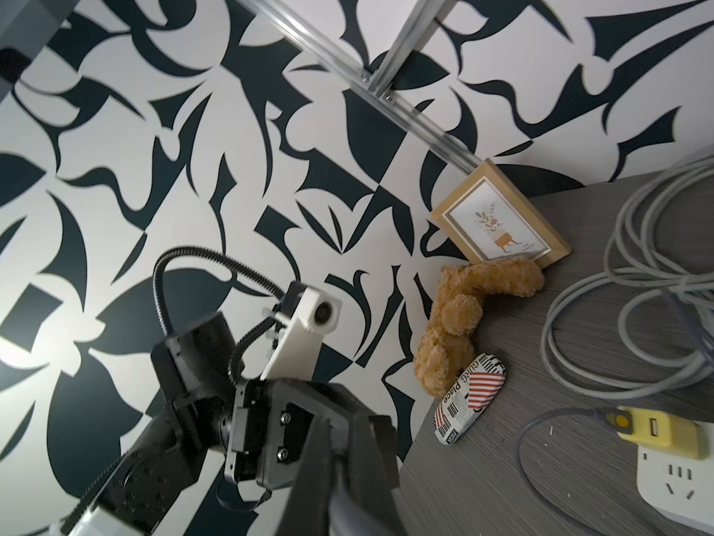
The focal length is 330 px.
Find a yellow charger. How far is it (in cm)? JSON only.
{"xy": [666, 433], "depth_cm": 26.3}
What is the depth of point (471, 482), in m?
0.487
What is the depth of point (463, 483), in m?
0.498
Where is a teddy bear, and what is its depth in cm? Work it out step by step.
Pixel: (504, 275)
Edge pixels: (414, 363), (511, 257)
Apparent span = √((511 − 414)² + (363 − 257)²) = 144 px
Actual span ≈ 24.2 cm
Depth = focal length × actual span ÷ apparent span = 330 × 24.2 ÷ 144 = 55.5 cm
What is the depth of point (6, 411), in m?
0.558
